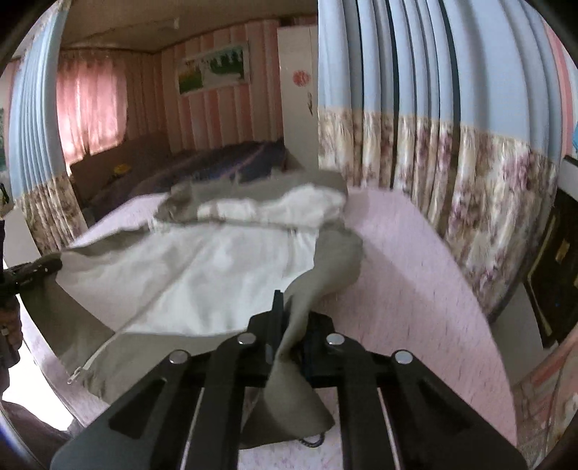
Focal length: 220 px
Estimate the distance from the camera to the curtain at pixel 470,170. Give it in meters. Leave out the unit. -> 0.46
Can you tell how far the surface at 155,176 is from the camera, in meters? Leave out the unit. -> 1.95
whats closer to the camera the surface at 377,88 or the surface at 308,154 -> surface at 377,88
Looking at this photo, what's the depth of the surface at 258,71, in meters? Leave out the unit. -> 2.58
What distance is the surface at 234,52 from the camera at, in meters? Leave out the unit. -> 2.41
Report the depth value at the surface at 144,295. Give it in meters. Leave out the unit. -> 0.30
